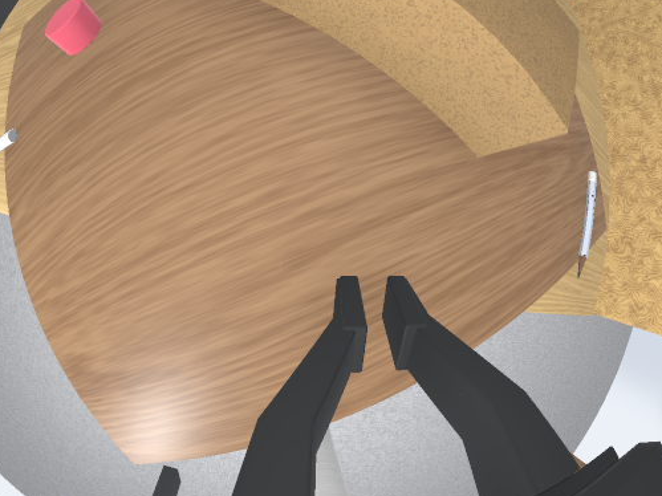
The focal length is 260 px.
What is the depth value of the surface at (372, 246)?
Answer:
13 centimeters
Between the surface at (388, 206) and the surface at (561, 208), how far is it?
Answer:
17 centimeters
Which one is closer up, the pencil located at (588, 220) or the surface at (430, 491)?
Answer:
The pencil located at (588, 220)
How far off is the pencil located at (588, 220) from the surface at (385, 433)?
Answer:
122 centimeters
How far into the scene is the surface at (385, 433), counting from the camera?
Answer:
100 centimeters
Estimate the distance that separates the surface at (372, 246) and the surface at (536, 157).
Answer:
15 centimeters
